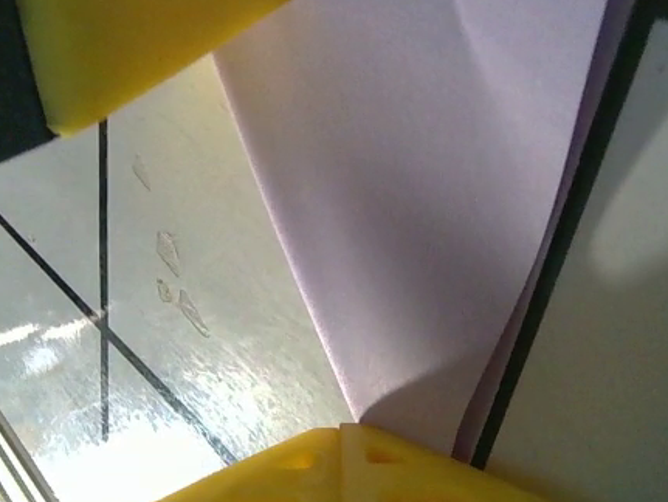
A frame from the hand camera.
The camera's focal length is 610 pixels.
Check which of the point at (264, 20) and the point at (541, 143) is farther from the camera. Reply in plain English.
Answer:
the point at (264, 20)
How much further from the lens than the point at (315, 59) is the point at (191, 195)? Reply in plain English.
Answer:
By about 1.2 inches.
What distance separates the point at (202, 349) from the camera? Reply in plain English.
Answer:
About 4.9 inches from the camera.
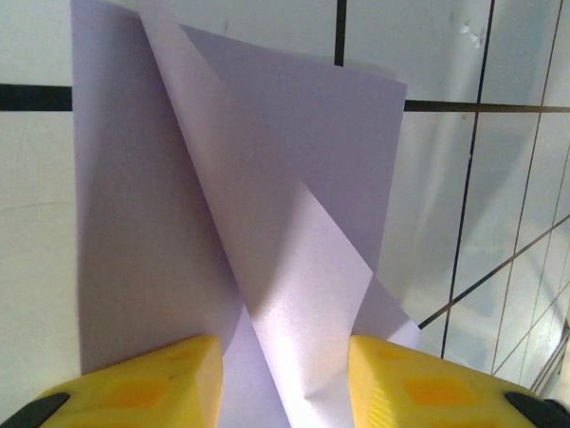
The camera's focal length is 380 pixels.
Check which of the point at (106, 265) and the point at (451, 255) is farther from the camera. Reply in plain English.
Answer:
the point at (451, 255)
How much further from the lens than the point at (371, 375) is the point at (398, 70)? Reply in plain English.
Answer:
By about 2.0 inches.
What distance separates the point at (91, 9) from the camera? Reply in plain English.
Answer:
About 2.4 inches from the camera.
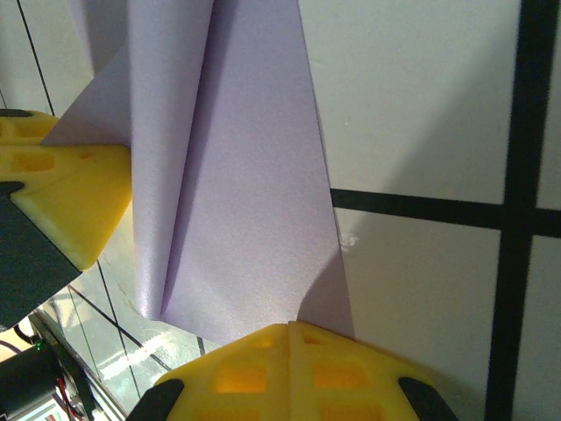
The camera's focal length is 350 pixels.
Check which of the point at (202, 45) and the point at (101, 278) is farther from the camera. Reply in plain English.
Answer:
the point at (101, 278)
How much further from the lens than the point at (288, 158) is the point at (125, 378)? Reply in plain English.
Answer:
By about 6.6 inches.
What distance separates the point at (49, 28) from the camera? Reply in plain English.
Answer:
About 5.7 inches from the camera.
